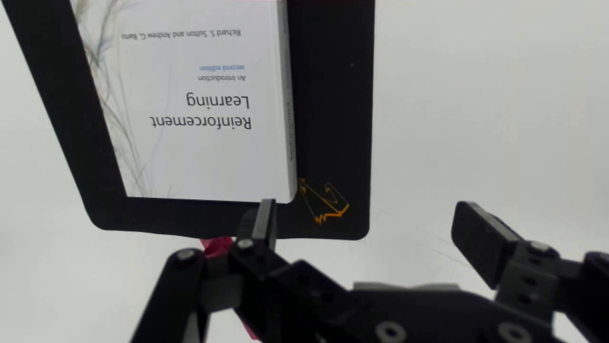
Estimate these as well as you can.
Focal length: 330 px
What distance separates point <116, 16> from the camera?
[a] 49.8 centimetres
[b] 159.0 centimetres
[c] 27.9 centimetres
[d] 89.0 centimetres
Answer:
c
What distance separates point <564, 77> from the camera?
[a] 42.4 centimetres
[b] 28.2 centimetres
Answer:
b
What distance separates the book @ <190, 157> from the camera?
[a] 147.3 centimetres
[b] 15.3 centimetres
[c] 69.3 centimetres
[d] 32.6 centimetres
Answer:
d
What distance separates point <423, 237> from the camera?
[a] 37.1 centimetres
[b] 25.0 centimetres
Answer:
a
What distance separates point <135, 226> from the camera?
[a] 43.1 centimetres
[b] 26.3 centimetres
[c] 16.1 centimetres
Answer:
a
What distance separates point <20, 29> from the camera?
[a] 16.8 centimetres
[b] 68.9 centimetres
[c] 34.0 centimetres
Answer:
c
